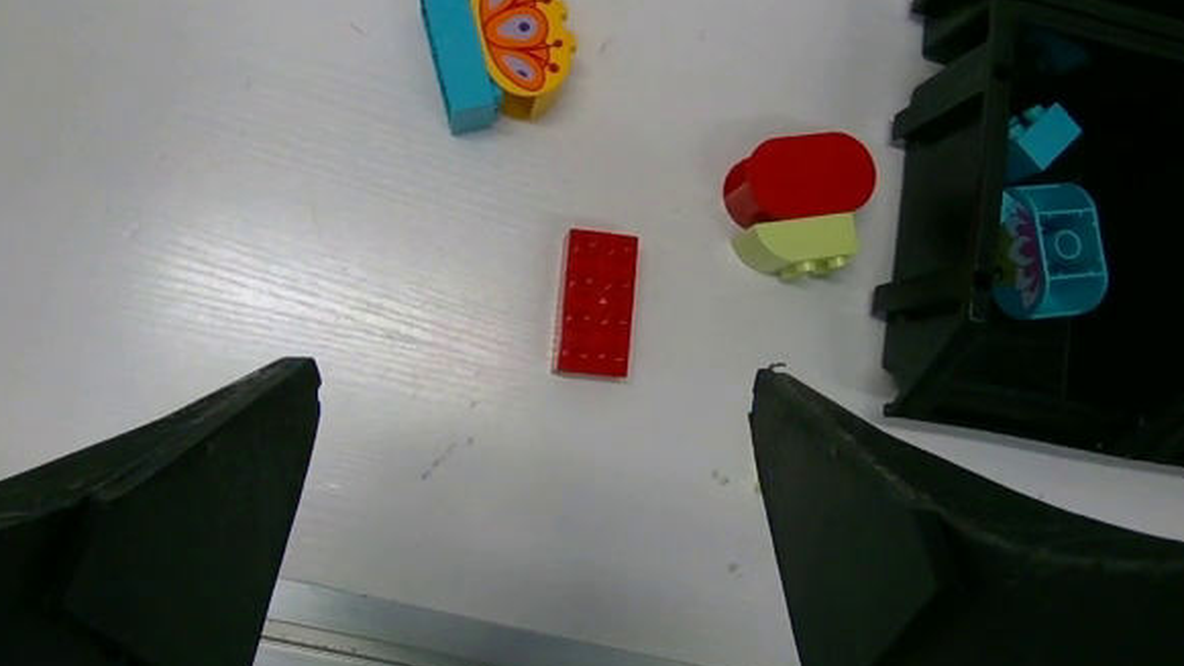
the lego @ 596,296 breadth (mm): 31
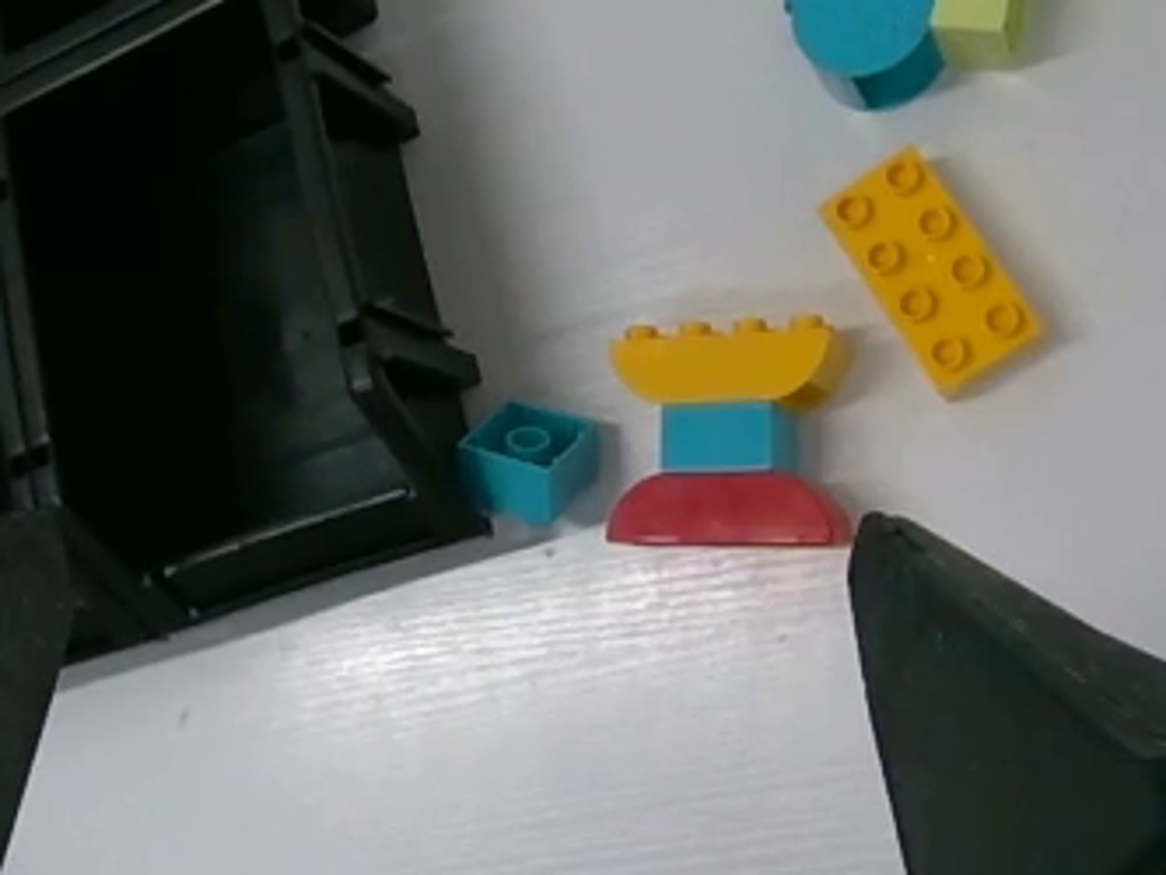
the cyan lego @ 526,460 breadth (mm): 42
